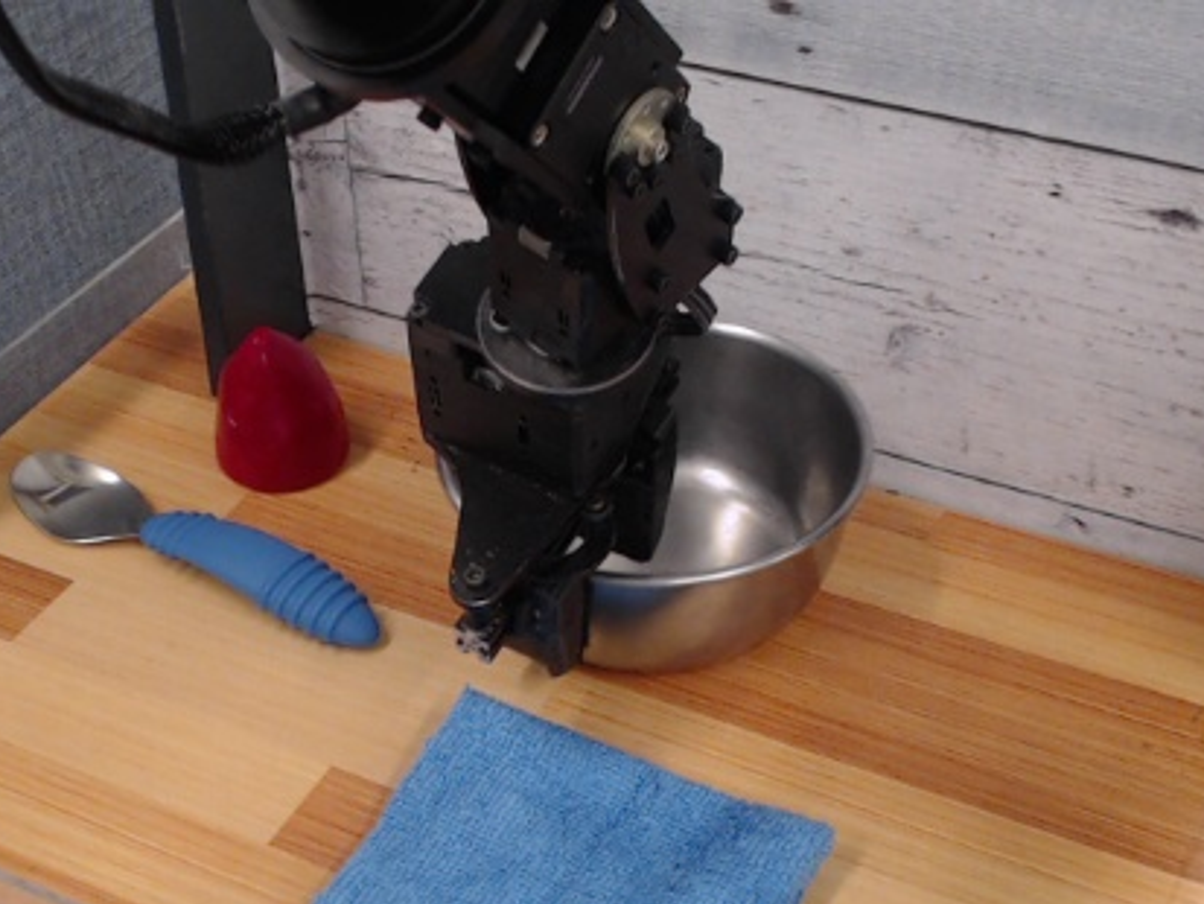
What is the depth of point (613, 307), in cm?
37.6
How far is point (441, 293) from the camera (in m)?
0.40
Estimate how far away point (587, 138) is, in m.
0.32
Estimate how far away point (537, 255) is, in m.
0.36
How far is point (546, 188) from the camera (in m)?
0.32
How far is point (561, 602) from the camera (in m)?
0.43
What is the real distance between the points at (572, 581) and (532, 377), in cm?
6.3
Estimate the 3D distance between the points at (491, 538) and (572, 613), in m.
0.03
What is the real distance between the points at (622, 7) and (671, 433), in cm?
16.1
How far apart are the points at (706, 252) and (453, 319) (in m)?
0.06
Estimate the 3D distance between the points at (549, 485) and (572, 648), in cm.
5.0
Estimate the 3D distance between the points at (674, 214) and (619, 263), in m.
0.02
